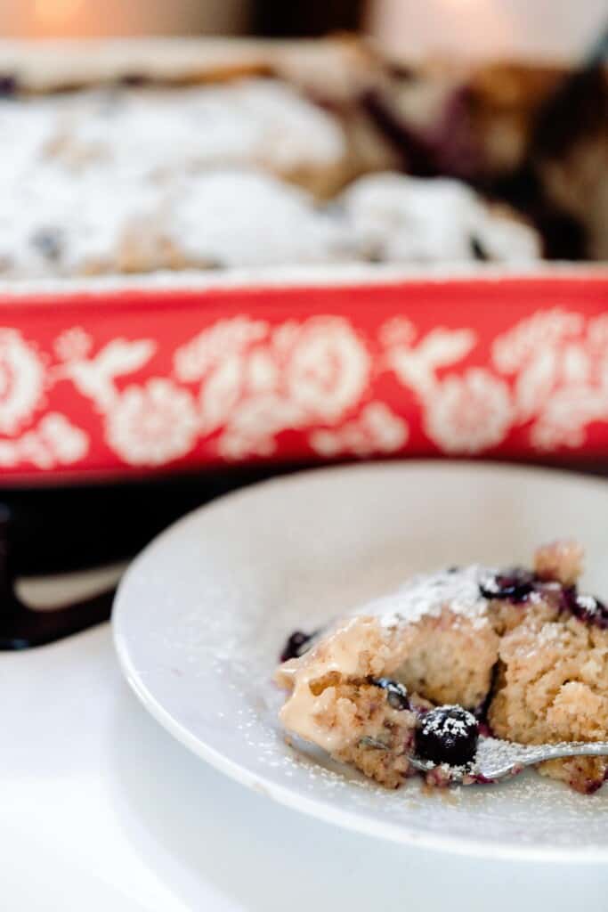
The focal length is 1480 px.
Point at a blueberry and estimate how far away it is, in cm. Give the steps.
Pixel: (448, 736)
Endpoints: (416, 741), (479, 731)
Apparent size = √((479 − 416)² + (741 − 731)²) = 64 px
True size ≈ 1.5 cm
Depth = focal length × true size / apparent size = 1480 × 1.5 / 64 = 34.7 cm
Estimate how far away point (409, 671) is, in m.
0.372
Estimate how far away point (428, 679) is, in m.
0.372
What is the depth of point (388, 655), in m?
0.357
